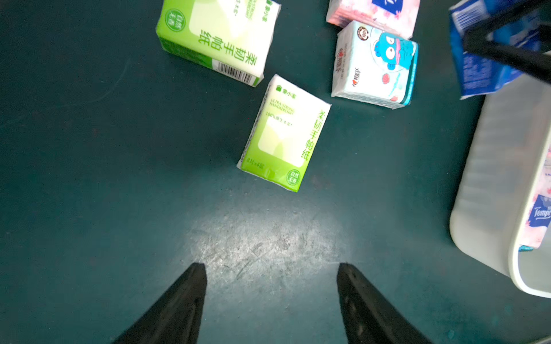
> Is the gap between the camera and the spot at (73, 50) smaller than 3 inches? Yes or no?
no
> 10 inches: is the spot at (89, 97) farther than that from the camera? Yes or no?
no
> what is distance of the table @ (89, 179) to the camera
Tell me briefly.
About 6 inches.
> Give me the depth of the spot at (458, 193). Tell me briefly.
Roughly 9 inches from the viewpoint.
> Need depth of the spot at (185, 291) from the camera. Tell me briefly.
About 3 inches from the camera.
> Between the table @ (89, 179) and the spot at (489, 218), what's the distance? Tell me briefly.
Roughly 14 inches in a straight line.
> I'd like to know how much farther the spot at (466, 168) is than the spot at (367, 323) from where the camera is. Answer in a sentence.
That's about 6 inches.
> Estimate the camera's range to the spot at (489, 218). Tell me briefly.
Looks like 8 inches.
